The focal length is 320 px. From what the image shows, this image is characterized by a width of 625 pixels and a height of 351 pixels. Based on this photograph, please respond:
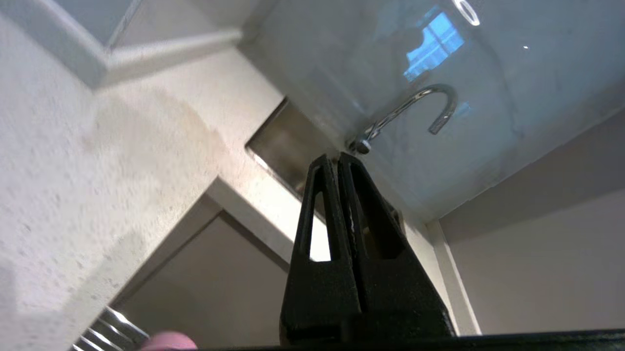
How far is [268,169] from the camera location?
0.56m

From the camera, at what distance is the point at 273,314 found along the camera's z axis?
622 mm

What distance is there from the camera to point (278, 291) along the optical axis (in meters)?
0.59

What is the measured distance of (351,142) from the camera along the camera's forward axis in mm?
996
